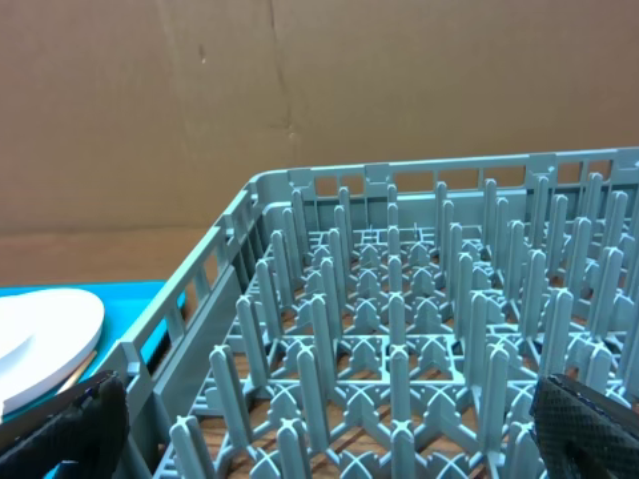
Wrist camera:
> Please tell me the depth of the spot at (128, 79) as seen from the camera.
about 59.2 cm
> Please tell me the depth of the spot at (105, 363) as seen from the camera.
about 24.4 cm
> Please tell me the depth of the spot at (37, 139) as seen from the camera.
about 65.3 cm
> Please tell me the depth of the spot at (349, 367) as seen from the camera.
about 34.2 cm
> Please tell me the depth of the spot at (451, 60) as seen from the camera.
about 52.0 cm
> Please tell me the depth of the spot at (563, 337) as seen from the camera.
about 27.4 cm
